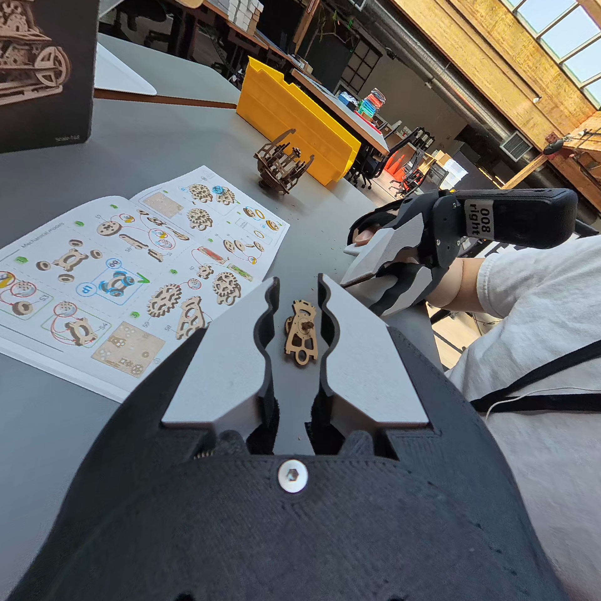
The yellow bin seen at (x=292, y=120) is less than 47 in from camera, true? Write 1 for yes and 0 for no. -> 1
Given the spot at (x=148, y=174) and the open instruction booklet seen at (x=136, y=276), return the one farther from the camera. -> spot at (x=148, y=174)
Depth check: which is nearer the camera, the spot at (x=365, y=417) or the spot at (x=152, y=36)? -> spot at (x=365, y=417)
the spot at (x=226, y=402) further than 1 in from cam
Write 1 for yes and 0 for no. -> 1
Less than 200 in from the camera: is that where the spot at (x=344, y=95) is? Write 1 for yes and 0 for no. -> 1
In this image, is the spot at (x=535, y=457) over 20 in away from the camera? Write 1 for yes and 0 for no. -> 0
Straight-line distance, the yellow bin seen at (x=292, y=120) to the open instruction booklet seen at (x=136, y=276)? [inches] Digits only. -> 21.4
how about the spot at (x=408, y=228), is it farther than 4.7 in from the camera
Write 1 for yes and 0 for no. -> 1
